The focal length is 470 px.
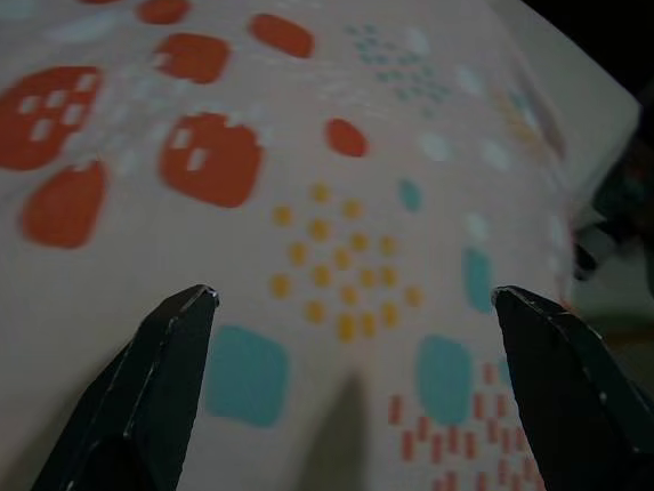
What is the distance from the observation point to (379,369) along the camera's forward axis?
0.479 ft

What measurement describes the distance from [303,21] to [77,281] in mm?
151

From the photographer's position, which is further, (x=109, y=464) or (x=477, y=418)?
(x=477, y=418)

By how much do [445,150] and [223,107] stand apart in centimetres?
10.3

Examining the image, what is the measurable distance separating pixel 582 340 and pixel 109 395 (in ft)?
0.266

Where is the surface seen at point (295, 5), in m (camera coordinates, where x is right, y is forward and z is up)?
(-0.015, 0.211, 0.109)

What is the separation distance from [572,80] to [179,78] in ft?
3.038

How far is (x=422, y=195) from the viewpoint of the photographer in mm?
187

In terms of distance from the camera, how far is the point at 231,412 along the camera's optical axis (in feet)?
0.392

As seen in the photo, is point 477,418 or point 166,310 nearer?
point 166,310

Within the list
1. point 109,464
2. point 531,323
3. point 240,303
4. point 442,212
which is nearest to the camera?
point 109,464

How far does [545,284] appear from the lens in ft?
0.719

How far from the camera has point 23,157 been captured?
131 mm

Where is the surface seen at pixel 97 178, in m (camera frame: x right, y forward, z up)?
(-0.066, 0.133, 0.019)

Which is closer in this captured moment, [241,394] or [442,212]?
[241,394]

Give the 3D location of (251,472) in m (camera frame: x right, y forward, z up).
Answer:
(-0.019, 0.117, -0.058)

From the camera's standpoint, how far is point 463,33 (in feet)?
0.954

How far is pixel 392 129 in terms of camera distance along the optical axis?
0.650 feet

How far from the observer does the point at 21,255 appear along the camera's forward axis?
11.7 centimetres

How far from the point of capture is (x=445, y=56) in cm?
26.1

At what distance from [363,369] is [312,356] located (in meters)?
0.018

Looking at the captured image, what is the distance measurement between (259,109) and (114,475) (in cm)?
13.0

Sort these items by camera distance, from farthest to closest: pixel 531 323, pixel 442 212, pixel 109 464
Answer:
pixel 442 212 > pixel 531 323 > pixel 109 464
